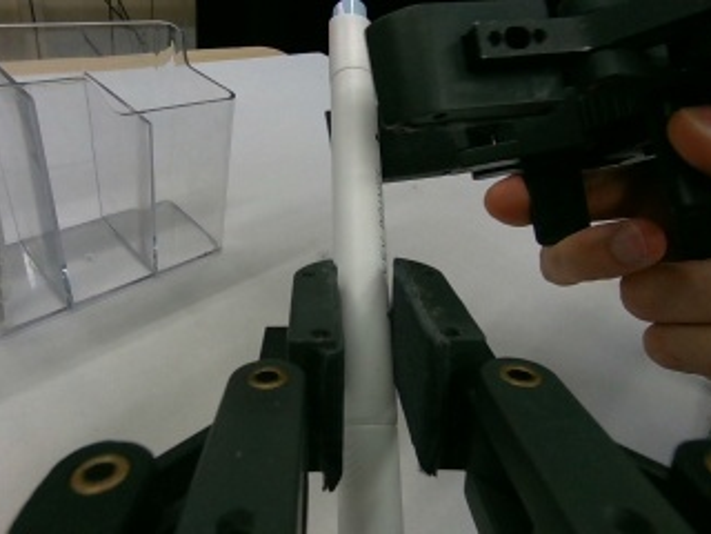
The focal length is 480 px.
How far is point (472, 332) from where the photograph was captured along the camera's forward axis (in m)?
0.074

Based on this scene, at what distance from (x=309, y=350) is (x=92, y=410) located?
14.4 cm

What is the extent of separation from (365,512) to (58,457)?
13.1 centimetres

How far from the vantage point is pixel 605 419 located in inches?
9.15

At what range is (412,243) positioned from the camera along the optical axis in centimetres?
31.2

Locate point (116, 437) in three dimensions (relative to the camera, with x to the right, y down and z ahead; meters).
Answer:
(-0.087, 0.062, 0.169)

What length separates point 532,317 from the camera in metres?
0.280

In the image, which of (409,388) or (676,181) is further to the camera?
(676,181)

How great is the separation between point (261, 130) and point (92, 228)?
229mm

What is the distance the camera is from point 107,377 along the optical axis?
0.611 feet

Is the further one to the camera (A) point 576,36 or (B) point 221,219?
(B) point 221,219

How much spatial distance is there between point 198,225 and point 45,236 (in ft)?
0.240

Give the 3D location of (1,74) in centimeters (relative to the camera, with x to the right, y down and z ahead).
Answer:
(-12.3, -6.7, 15.9)

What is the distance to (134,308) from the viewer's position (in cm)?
21.7

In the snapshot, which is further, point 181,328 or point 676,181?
point 181,328

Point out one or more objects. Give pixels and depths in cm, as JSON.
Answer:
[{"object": "pen", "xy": [358, 223], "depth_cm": 9.9}]

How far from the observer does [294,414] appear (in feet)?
0.195

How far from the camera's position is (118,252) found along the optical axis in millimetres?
209
